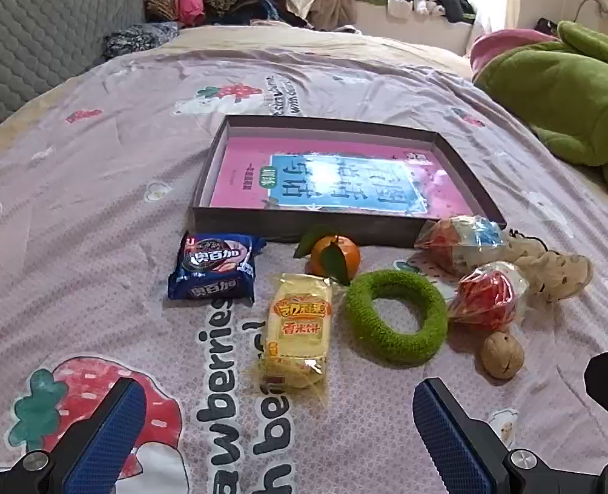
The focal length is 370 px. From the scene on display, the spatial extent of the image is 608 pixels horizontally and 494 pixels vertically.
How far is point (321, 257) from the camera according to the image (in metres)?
0.28

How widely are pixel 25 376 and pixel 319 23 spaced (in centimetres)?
272.9

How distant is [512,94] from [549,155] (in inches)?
11.33

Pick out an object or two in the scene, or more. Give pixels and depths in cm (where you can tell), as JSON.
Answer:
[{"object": "green knitted ring", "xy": [396, 316]}, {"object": "shallow dark box", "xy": [340, 224], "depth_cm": 32.1}, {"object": "yellow rice-cracker pack", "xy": [298, 330], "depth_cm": 21.8}, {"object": "beige mesh bag", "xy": [555, 268]}, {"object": "blue cookie pack", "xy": [214, 268], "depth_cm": 26.4}, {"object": "walnut", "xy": [502, 354], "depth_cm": 21.4}]

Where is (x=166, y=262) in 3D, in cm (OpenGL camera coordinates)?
(-11.2, -1.1, -29.1)

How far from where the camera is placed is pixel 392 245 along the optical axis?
336 mm

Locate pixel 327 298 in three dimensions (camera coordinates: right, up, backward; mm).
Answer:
(15, -33, -240)

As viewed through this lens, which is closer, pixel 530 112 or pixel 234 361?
pixel 234 361

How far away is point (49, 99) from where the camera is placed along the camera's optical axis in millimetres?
623

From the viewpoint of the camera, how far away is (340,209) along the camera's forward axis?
0.37m

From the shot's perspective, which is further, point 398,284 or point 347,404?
point 398,284

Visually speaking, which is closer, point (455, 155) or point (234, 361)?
point (234, 361)

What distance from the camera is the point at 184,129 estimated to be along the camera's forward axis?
0.49m

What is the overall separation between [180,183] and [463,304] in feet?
0.98

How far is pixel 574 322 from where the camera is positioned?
0.26 metres

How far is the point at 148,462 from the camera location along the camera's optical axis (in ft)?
0.53

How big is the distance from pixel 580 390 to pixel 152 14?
6.371 feet

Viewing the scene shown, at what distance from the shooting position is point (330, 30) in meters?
2.34
